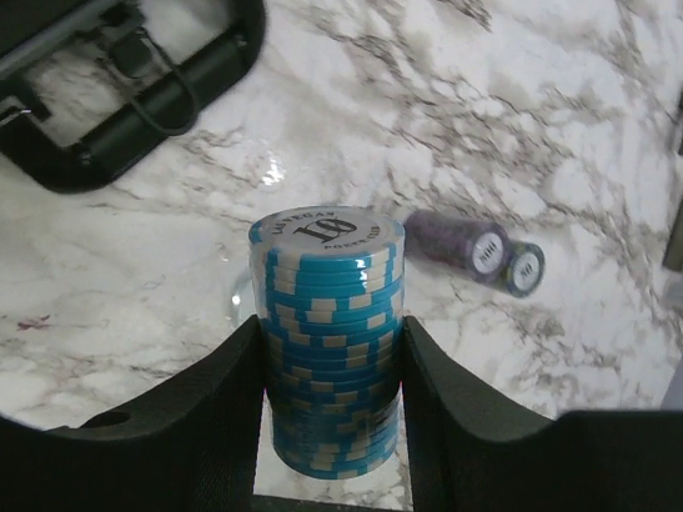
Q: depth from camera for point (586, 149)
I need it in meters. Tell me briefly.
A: Seen from the camera, point (586, 149) lies at a depth of 0.450 metres.
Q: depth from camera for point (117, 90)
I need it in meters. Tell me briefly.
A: Seen from the camera, point (117, 90) lies at a depth of 0.244 metres.
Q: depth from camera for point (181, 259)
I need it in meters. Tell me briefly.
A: Seen from the camera, point (181, 259) lies at a depth of 0.280 metres.
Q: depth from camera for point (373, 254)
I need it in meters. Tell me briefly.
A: Seen from the camera, point (373, 254) lies at a depth of 0.111 metres.
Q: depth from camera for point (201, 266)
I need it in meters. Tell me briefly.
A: Seen from the camera, point (201, 266) lies at a depth of 0.287 metres.
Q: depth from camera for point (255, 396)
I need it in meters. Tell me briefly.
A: Seen from the camera, point (255, 396) lies at a depth of 0.109 metres.
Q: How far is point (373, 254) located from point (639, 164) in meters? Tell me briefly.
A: The distance separating point (373, 254) and point (639, 164) is roughly 0.507 metres.
